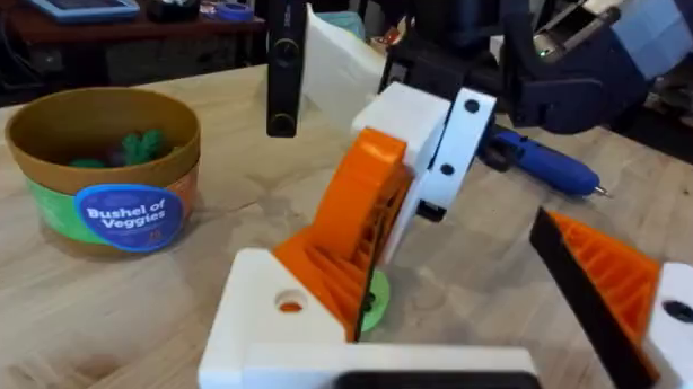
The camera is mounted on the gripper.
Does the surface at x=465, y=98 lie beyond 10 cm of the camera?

Yes.

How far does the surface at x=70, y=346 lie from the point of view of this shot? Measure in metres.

Around 0.275 m.

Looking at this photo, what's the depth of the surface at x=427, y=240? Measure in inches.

Around 16.9 in.

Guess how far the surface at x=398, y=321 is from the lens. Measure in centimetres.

Around 34.1 cm.

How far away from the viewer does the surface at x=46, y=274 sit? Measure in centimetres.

Around 31.3 cm.

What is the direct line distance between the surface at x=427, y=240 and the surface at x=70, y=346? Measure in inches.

Around 12.4 in.

